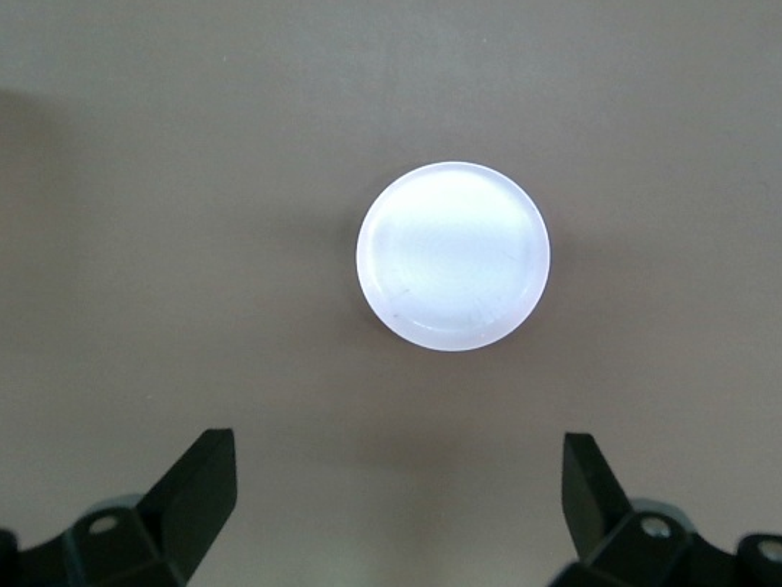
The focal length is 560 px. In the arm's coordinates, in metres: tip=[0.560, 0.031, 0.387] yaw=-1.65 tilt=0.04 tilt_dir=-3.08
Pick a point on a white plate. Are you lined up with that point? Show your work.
White plate: at (453, 240)
Going straight down, the gripper lands at: (424, 242)
Error right in the image ≈ 0.028 m
Error up in the image ≈ 0.001 m
Image right, in the arm's axes = (cos(yaw), sin(yaw)) = (cos(-1.65), sin(-1.65)) = (-0.079, -0.997)
Image up, in the arm's axes = (-sin(yaw), cos(yaw)) = (0.997, -0.079)
Move = error right × image right + error up × image up = 0.028 × (-0.079, -0.997) + 0.001 × (0.997, -0.079) = (-0.001, -0.028) m
New position = tip + move = (0.560, 0.031) + (-0.001, -0.028) = (0.559, 0.003) m
Length of the move = √((-0.001)² + (-0.028)²) = 0.028 m
Lined up (within 0.02 m)? 0.028 ≥ 0.02, so no
